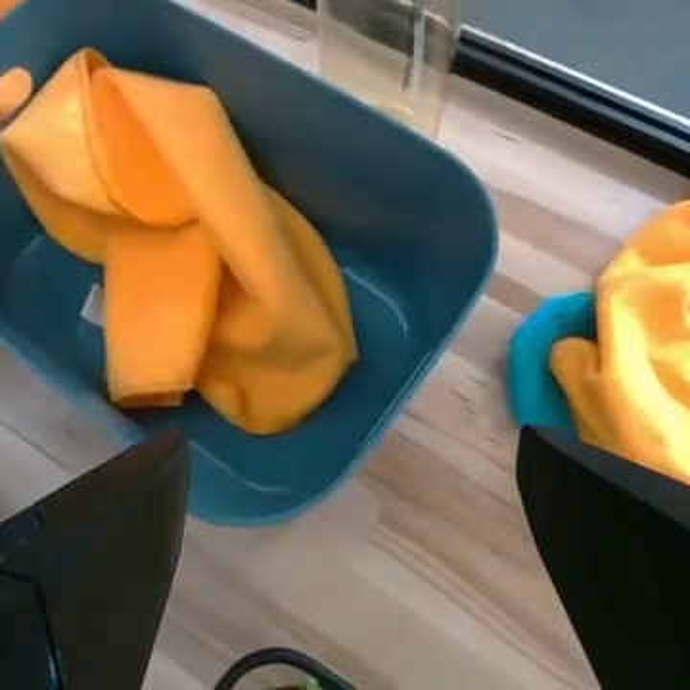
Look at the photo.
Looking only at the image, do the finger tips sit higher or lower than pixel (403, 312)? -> lower
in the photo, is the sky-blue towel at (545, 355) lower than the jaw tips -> no
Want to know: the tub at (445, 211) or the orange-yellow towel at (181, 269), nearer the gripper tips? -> the tub
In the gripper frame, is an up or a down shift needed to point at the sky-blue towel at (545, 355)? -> down
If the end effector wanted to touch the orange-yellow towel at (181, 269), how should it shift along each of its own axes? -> left by 7.9 centimetres, then down by 2.5 centimetres, then forward by 24.3 centimetres
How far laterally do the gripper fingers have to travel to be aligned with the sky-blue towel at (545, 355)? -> right by 12.5 centimetres
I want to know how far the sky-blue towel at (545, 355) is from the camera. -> 34.9 centimetres
